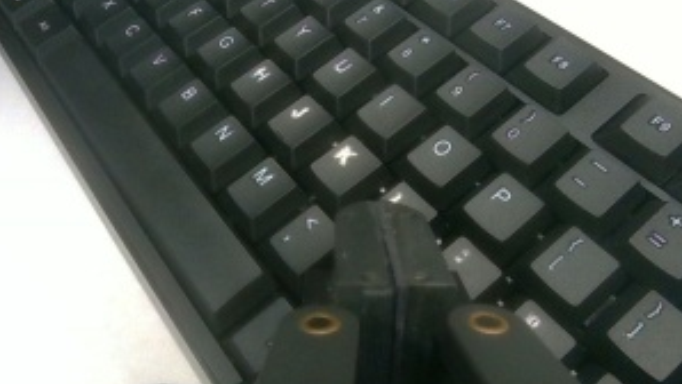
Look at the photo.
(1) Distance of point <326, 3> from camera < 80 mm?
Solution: No
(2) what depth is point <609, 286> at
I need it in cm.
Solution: I'd say 10 cm.
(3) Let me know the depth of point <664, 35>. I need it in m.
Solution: About 0.16 m from the camera.
